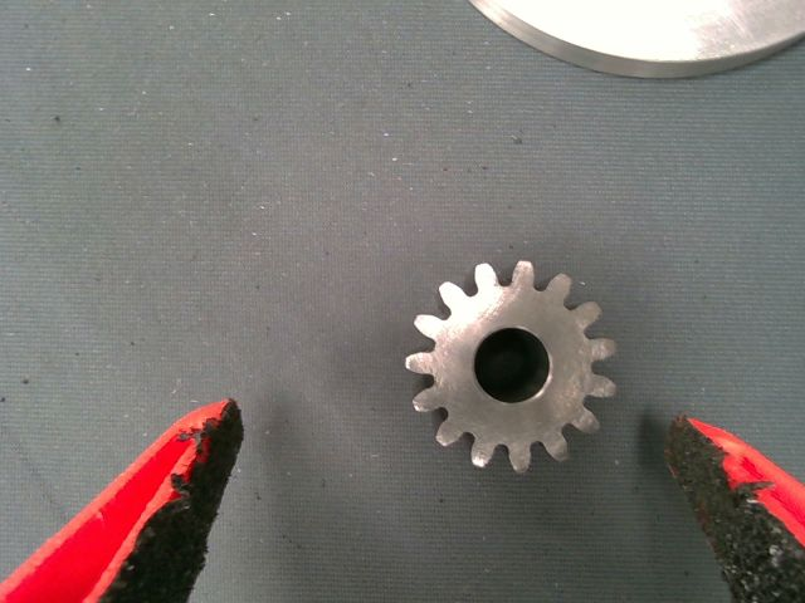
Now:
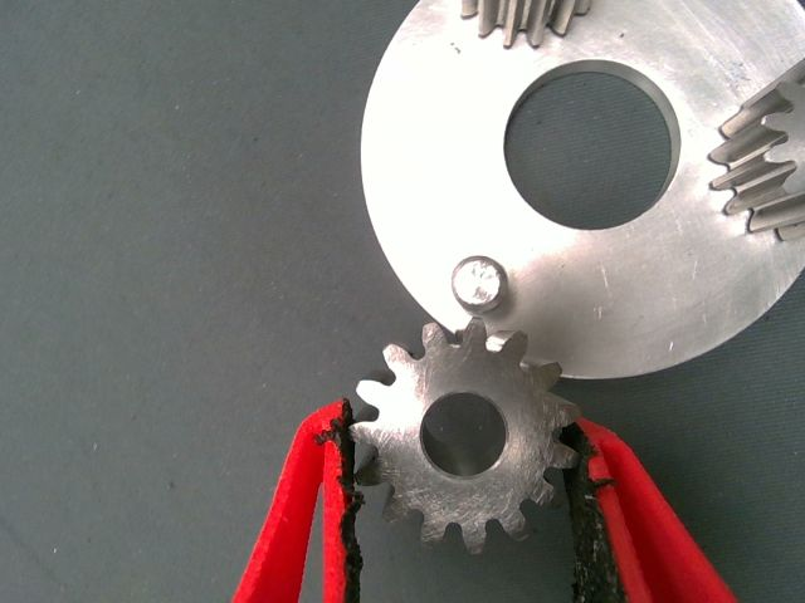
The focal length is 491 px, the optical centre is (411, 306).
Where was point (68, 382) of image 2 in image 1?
out of view
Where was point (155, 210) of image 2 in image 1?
out of view
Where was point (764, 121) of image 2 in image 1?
out of view
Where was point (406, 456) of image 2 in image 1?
moved
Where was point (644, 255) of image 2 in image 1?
out of view
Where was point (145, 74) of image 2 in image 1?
out of view
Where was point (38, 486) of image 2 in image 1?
out of view
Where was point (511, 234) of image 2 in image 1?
out of view
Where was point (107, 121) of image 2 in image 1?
out of view
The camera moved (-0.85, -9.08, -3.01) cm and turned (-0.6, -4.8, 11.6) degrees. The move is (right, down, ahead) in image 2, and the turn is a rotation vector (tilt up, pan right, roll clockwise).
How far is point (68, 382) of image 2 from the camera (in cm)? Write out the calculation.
Same point in image 1: out of view, so can't triangulate
Depth ≈ 16.4 cm
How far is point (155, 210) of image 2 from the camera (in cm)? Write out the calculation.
Same point in image 1: out of view, so can't triangulate
Depth ≈ 16.1 cm
